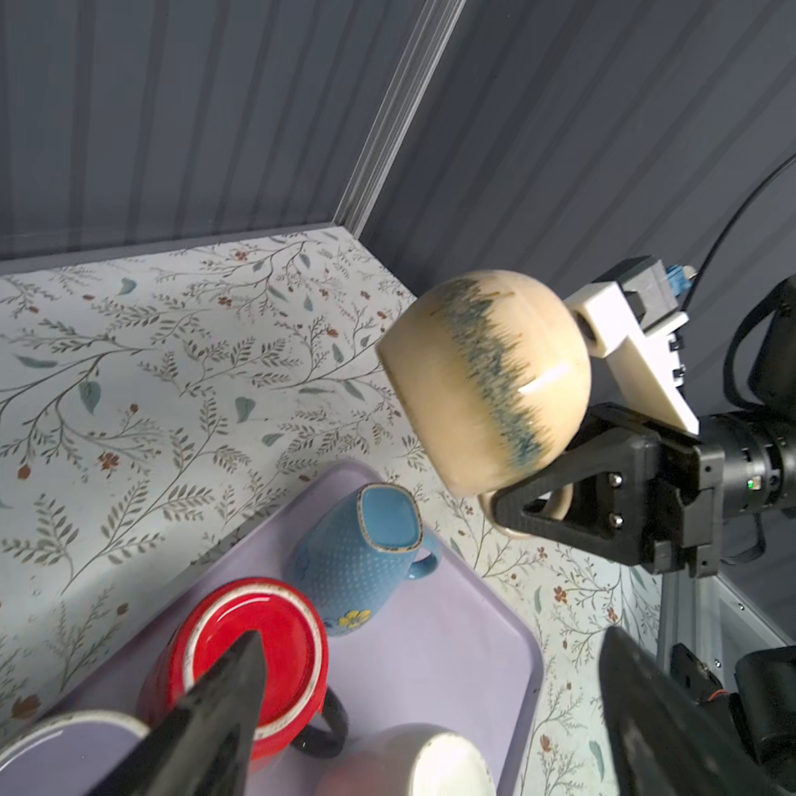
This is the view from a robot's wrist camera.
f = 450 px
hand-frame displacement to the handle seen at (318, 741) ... Left: 7.1 cm, down: 22.5 cm and forward: 10.3 cm
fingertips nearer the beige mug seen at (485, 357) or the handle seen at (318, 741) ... The beige mug
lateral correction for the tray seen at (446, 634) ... Right
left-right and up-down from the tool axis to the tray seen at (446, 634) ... Right: 1.6 cm and down: 26.1 cm
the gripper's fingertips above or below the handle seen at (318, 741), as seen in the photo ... Above
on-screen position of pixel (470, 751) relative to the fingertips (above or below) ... Below
